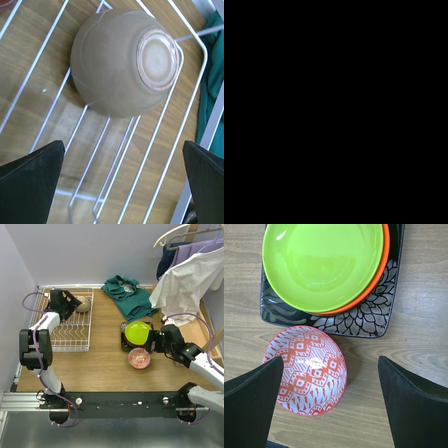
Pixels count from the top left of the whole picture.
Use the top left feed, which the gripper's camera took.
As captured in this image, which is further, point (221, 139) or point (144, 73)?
point (221, 139)

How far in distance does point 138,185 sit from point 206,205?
222 mm

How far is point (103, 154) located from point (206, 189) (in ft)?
0.584

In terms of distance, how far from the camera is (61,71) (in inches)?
8.83

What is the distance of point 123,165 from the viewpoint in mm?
288

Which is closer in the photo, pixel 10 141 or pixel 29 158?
pixel 29 158

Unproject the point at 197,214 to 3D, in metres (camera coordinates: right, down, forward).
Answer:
(0.048, 0.057, 0.112)

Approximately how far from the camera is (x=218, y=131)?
1.192 feet

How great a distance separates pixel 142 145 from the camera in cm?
30.3

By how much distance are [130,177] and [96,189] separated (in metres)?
0.055

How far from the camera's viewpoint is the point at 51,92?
0.724ft

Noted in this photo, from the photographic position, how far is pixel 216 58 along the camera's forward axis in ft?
1.051

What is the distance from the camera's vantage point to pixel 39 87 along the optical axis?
0.214m

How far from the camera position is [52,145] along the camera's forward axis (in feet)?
0.448

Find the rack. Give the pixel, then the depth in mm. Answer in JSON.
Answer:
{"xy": [223, 95], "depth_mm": 200}

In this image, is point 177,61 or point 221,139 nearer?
point 177,61

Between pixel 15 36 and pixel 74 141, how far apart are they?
118mm

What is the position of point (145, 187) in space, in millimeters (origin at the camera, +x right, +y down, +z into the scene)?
(51, 116, 318)
